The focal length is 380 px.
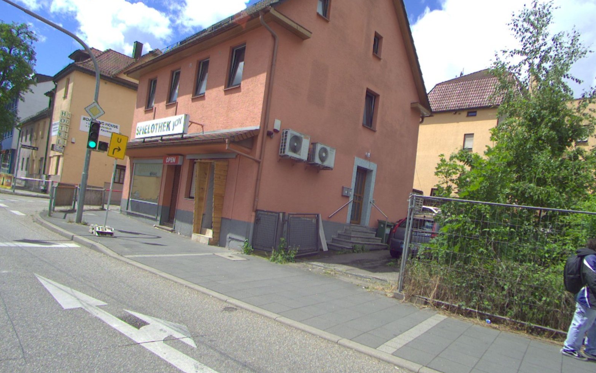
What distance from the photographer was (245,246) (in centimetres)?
1038

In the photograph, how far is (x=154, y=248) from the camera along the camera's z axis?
9.50 m

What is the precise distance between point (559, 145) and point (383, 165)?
7.62 m

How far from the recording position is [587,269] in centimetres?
460

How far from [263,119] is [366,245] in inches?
217

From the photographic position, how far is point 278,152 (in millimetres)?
11250

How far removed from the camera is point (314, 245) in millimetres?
12107

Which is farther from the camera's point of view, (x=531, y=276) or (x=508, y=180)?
(x=508, y=180)

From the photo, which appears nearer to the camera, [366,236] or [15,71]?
[366,236]

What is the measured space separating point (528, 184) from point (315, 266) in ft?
16.7

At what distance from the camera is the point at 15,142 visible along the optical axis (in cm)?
4296

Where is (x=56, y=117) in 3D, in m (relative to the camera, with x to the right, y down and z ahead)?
(-17.74, -4.85, 28.88)

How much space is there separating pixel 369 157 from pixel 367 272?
18.8 feet

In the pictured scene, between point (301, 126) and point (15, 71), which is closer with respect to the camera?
point (301, 126)

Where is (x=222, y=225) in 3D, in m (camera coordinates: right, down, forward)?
(-2.29, 1.15, 11.50)

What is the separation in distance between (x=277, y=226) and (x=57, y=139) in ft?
81.1

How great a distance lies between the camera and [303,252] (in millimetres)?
10665

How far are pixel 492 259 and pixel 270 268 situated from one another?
4.69 meters

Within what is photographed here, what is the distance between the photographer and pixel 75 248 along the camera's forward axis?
28.0 feet

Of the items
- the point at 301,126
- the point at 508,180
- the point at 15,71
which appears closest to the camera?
the point at 508,180

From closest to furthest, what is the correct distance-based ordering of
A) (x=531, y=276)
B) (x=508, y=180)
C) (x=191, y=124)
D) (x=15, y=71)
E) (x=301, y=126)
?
(x=531, y=276)
(x=508, y=180)
(x=301, y=126)
(x=191, y=124)
(x=15, y=71)

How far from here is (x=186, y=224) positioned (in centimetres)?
1309

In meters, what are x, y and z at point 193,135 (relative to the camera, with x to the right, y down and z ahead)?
(-3.70, -1.71, 13.64)
